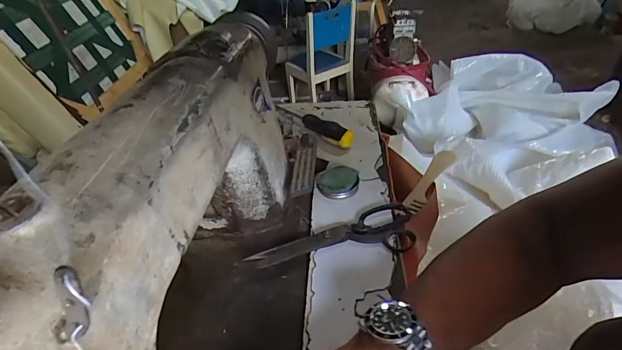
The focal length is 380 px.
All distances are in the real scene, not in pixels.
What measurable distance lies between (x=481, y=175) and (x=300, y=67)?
4.125 feet

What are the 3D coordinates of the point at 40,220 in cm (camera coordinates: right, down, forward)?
(-10.6, 1.8, 14.7)

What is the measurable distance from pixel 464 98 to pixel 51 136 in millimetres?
1555

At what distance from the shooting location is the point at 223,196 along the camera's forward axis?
0.405m

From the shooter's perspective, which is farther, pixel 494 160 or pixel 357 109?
pixel 494 160

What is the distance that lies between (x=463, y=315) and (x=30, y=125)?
4.086 ft

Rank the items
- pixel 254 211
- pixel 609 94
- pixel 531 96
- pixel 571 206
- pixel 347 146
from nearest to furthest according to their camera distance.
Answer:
pixel 571 206 → pixel 254 211 → pixel 347 146 → pixel 609 94 → pixel 531 96

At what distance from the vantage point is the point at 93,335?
14.7cm

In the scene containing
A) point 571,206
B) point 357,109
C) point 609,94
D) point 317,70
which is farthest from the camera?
point 317,70

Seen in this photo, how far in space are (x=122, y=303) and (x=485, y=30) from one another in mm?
2745

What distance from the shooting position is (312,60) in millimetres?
2006

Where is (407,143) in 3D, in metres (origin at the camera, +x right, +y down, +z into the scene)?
(0.310, -0.100, 1.208)

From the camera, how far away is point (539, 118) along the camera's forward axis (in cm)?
142.0

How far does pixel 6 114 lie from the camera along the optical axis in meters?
1.050

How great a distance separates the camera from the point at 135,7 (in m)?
1.495

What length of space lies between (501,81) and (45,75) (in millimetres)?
1681

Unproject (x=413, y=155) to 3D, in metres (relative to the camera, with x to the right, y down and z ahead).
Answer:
(0.335, -0.065, 1.233)

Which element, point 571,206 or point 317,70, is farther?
point 317,70

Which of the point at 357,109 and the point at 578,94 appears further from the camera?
the point at 578,94

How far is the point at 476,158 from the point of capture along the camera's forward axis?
1.124m

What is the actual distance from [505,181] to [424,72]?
0.861 m

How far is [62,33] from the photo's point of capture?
4.040ft

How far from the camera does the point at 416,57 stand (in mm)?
1728
